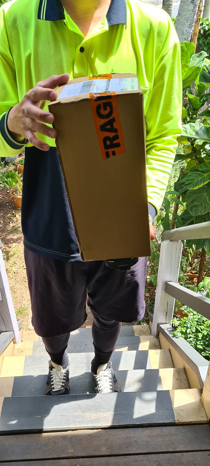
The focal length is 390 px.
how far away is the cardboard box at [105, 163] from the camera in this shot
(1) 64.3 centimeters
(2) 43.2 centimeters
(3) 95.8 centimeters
3
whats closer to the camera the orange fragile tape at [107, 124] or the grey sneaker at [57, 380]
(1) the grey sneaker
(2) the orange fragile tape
2
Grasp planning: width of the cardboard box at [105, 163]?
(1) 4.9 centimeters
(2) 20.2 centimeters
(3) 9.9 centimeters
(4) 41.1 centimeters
2
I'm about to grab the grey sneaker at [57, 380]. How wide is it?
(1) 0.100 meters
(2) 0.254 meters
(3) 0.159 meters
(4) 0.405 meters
1
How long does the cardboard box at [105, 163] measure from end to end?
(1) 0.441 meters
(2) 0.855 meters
1
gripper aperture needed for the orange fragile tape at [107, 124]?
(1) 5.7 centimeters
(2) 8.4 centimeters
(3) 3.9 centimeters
1
